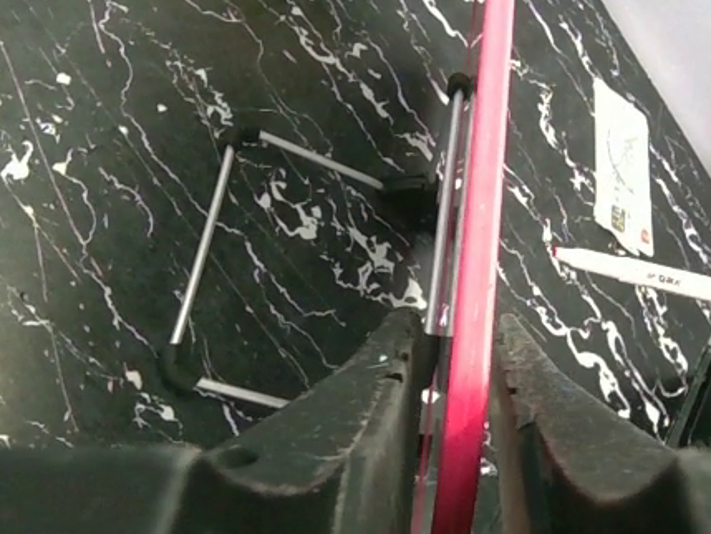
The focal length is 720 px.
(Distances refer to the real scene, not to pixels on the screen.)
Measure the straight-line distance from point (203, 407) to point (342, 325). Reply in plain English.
A string stretched from point (203, 407) to point (342, 325) would measure 0.095 meters.
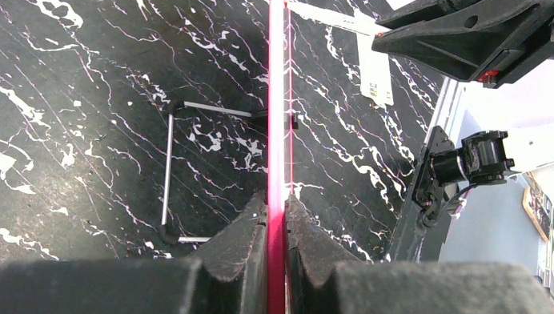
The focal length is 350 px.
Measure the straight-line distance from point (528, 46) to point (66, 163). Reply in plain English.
A string stretched from point (528, 46) to point (66, 163) would measure 0.371 meters.
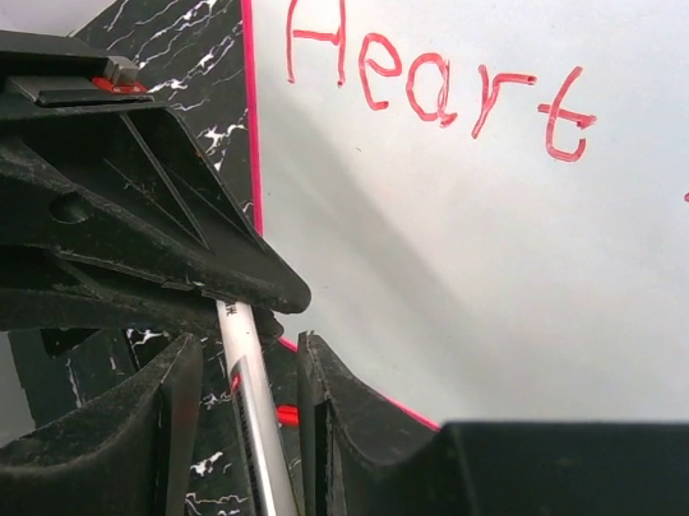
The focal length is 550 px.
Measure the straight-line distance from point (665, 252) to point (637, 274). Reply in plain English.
A string stretched from point (665, 252) to point (637, 274) would measure 0.014 meters.
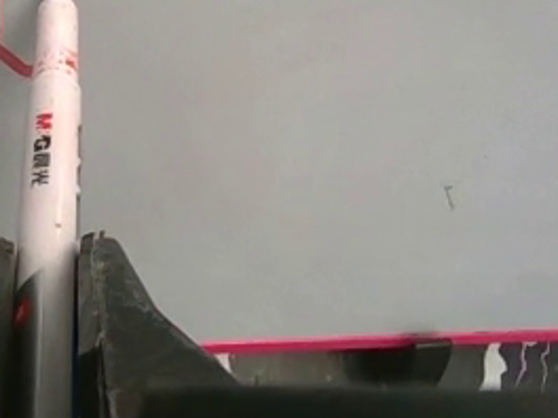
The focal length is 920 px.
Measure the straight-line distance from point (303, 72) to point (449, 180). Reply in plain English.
A string stretched from point (303, 72) to point (449, 180) would measure 0.062 meters.
